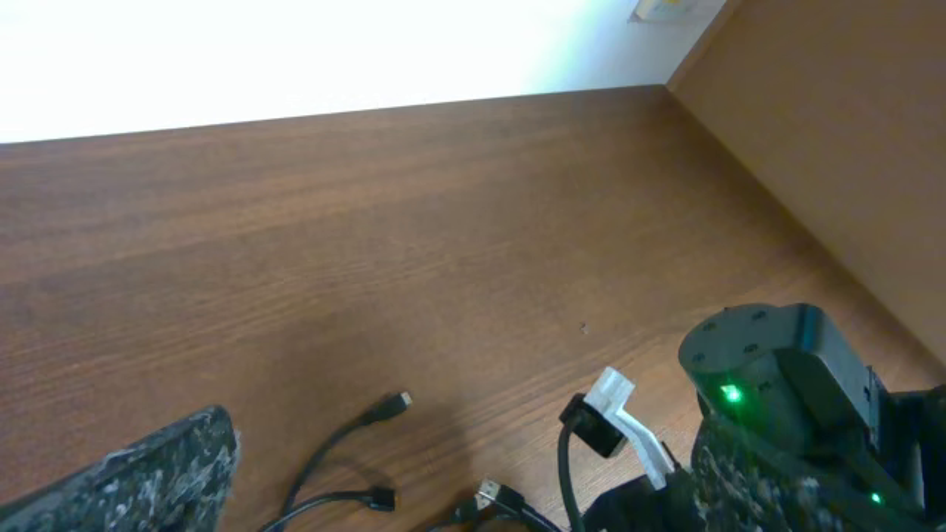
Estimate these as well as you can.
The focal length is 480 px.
For alignment with the green light located at [730, 390], what lateral step should the arm take in inches? right 5.0
From the camera, how far is the green light located at [730, 390] in inches? Leave out the unit. 9.2
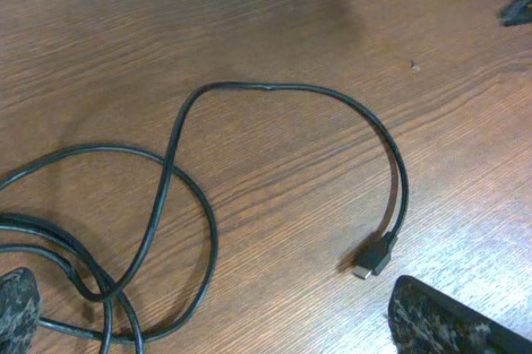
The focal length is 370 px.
For alignment with the small plug located at [372, 258], what lateral step should the arm take in inches? right 5.0
From the camera, how far is the small plug located at [372, 258] in inches? Leave out the unit. 12.0
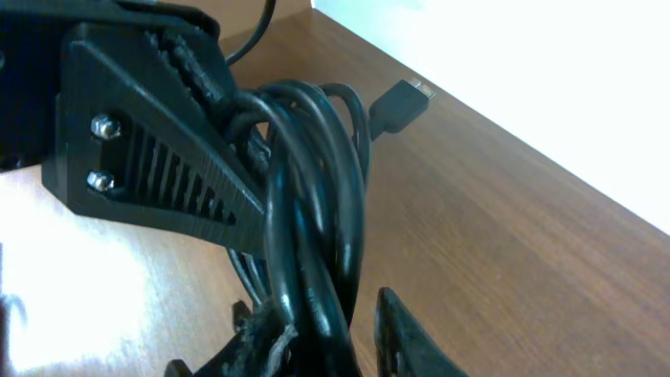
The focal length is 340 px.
For alignment with the plug, what lateral step should the arm take in inches? right 1.1
From the camera, how far is the plug in inches? Leave out the unit. 5.4
